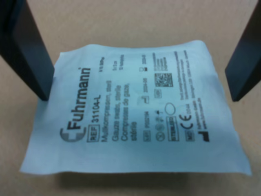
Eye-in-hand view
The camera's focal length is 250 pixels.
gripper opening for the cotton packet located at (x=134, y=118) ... 83 mm
